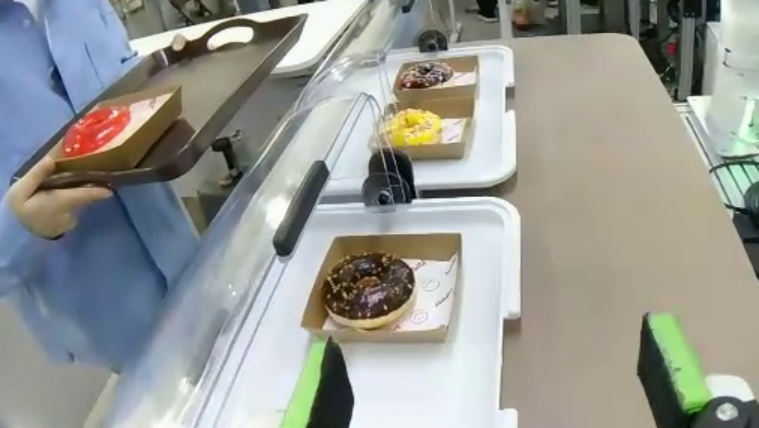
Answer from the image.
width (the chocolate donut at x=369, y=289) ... 9.0 cm.
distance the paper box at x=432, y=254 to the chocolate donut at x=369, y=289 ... 8.6 cm.
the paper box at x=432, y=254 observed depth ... 57.3 cm.
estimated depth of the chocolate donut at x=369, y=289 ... 51.9 cm.
